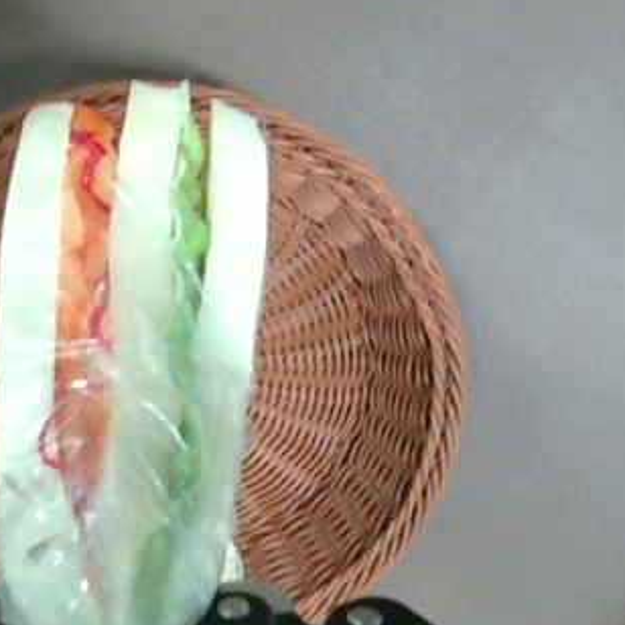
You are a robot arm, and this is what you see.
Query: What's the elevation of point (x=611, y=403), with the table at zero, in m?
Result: 0.000m
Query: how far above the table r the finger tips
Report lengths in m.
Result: 0.254m
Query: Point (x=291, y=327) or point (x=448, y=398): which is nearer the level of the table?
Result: Point (x=291, y=327)
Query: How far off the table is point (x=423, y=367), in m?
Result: 0.050m
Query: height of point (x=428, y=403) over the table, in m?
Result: 0.055m
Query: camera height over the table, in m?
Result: 0.396m
